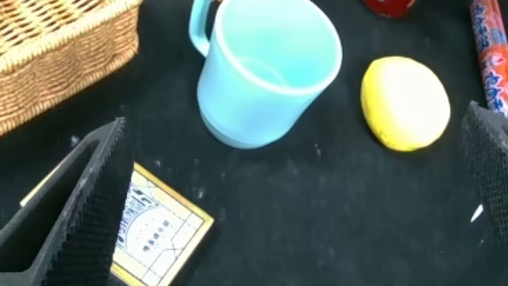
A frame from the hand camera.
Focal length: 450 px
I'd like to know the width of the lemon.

6.7 cm.

